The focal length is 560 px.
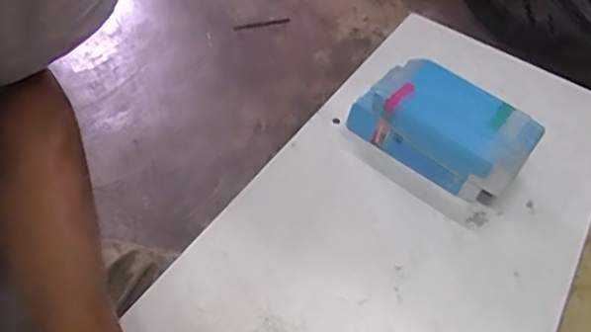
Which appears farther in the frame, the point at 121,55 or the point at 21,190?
the point at 121,55

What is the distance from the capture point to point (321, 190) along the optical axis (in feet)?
1.710

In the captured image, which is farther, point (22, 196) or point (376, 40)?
point (376, 40)

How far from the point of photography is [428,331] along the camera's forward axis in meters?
0.442

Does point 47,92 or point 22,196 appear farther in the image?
point 47,92

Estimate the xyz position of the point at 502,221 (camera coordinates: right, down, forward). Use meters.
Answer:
(0.191, 0.052, 0.513)

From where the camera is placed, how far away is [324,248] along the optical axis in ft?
1.586

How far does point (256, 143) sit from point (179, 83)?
0.323 meters

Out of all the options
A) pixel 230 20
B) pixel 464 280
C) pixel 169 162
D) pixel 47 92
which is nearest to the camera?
pixel 47 92

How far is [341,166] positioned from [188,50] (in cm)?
123.8

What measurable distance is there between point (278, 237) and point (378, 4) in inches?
58.94

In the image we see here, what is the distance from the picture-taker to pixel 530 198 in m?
0.537

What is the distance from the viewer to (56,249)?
0.340 metres

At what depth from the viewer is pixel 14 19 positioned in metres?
0.349

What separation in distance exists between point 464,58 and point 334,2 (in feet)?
4.040

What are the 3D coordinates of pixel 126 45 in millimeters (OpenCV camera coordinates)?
(-496, -353, 1634)

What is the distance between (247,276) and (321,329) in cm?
7.4

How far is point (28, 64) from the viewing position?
0.374 meters

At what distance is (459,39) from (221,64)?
105.0 cm

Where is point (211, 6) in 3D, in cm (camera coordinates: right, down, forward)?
(-27.3, -52.1, 181.5)

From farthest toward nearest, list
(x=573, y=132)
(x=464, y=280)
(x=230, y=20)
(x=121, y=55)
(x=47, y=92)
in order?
(x=230, y=20)
(x=121, y=55)
(x=573, y=132)
(x=464, y=280)
(x=47, y=92)

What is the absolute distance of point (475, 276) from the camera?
18.76 inches

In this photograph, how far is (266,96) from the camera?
1.570 meters
